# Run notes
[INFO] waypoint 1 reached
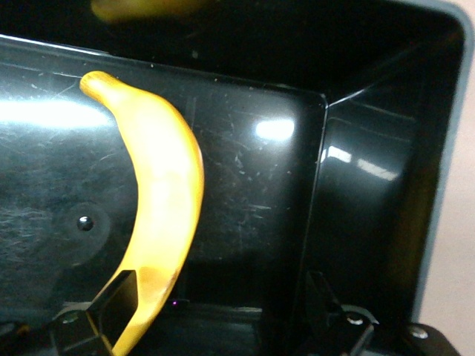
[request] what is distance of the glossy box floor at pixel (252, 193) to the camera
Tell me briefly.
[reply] 19.6cm.
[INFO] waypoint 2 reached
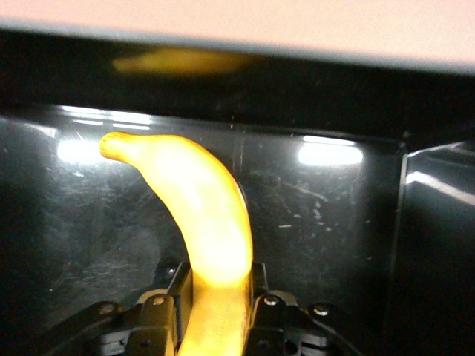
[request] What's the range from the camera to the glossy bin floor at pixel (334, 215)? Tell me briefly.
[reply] Approximately 19.5cm.
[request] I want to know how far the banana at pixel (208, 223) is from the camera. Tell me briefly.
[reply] Depth: 14.2cm.
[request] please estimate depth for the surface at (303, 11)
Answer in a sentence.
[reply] I'd say 19.4cm.
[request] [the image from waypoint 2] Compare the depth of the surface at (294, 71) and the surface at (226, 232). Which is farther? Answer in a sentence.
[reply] The surface at (226, 232) is the farther one.
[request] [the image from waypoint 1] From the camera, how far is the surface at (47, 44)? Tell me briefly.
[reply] 17.4cm or so.
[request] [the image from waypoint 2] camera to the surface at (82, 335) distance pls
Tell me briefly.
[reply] About 9.6cm from the camera.
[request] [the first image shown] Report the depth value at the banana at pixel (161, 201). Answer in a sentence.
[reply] Its depth is about 14.4cm.
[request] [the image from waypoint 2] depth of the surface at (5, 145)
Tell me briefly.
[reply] Approximately 20.2cm.
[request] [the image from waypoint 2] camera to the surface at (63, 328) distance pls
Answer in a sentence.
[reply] Its depth is about 9.9cm.
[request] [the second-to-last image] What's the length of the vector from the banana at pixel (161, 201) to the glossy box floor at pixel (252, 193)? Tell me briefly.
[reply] Estimated: 7.1cm.
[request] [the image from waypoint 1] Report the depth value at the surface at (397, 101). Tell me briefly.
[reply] About 13.4cm from the camera.
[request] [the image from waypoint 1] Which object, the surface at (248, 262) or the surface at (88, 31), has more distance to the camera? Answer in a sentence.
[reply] The surface at (248, 262) is deeper.
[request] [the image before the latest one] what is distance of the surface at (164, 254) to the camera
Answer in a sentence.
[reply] It's 14.6cm away.
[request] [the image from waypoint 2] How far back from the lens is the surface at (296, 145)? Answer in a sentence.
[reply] The surface at (296, 145) sits about 19.5cm away.
